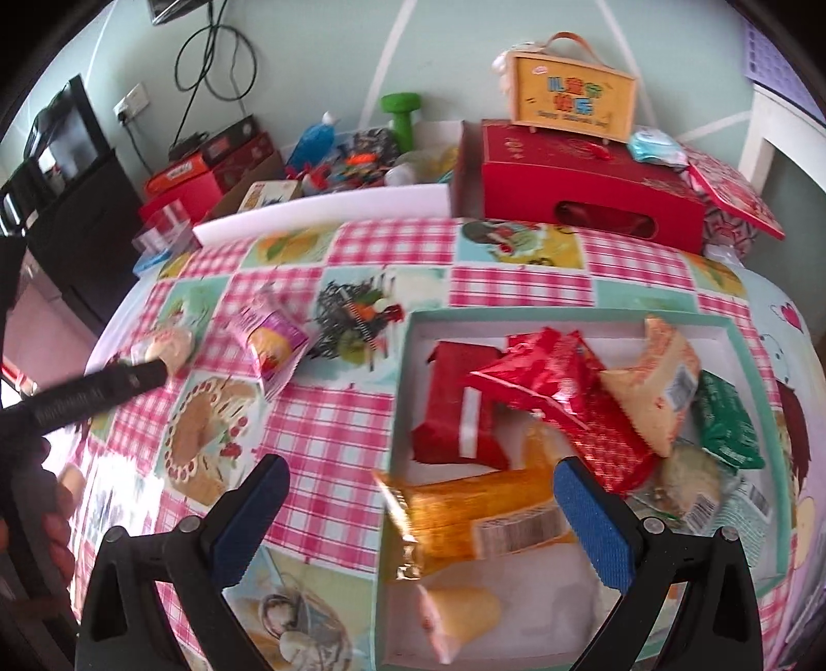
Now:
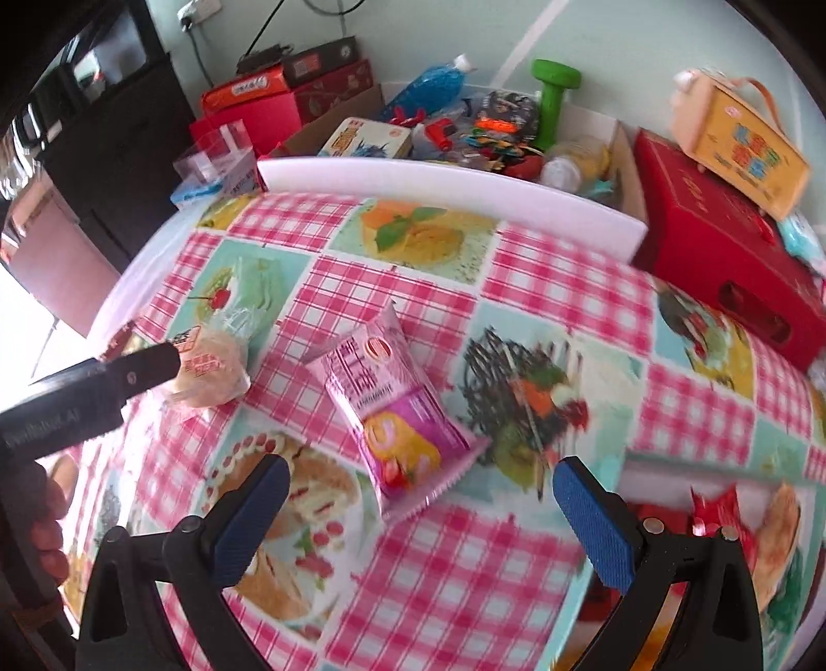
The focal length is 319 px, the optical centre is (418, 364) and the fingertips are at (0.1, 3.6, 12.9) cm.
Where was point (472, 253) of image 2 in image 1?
[322, 244]
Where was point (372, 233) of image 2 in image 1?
[264, 252]
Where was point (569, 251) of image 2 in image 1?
[390, 222]
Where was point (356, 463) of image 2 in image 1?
[256, 378]
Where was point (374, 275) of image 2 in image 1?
[265, 275]
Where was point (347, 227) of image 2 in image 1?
[250, 253]
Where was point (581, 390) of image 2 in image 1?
[396, 298]
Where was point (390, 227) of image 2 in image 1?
[275, 245]
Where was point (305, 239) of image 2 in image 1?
[226, 267]
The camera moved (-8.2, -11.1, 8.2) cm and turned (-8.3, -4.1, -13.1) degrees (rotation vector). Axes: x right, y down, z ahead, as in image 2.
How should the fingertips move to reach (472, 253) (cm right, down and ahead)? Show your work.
Match in image 1: (322, 244)
Lens distortion: too large to triangulate
Estimated depth ≈ 21.2 cm
Right of the camera ≈ 3.8 cm
Down from the camera ≈ -7.8 cm
From the fingertips = (right, down, depth) - fingertips = (3.8, -7.8, 21.2) - (0.1, 3.6, 12.9) = (3.7, -11.4, 8.3) cm
Between the fingers? no
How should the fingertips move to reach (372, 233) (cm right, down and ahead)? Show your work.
Match in image 1: (264, 252)
Lens distortion: too large to triangulate
Estimated depth ≈ 22.8 cm
Right of the camera ≈ -3.5 cm
Down from the camera ≈ -10.0 cm
From the fingertips = (right, down, depth) - fingertips = (-3.5, -10.0, 22.8) - (0.1, 3.6, 12.9) = (-3.6, -13.6, 9.9) cm
Between the fingers? no
